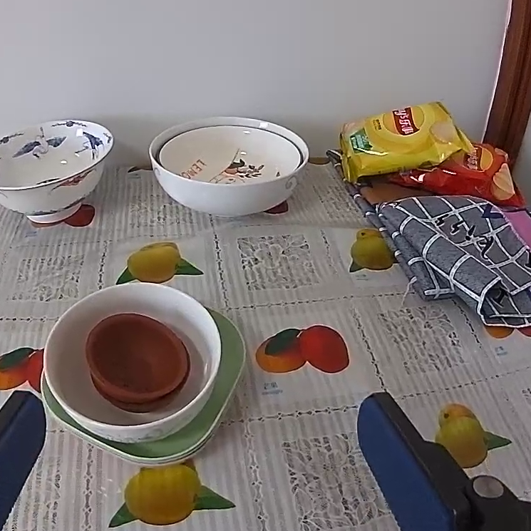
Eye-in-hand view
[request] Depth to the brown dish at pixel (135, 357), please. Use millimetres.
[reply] 308 millimetres
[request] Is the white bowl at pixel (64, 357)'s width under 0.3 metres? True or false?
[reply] true
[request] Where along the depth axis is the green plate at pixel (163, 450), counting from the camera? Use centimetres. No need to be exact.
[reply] 27 centimetres
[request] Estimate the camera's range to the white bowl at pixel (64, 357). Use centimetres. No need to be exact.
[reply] 30 centimetres
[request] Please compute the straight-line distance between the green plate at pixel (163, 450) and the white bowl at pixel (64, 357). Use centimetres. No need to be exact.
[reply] 10 centimetres
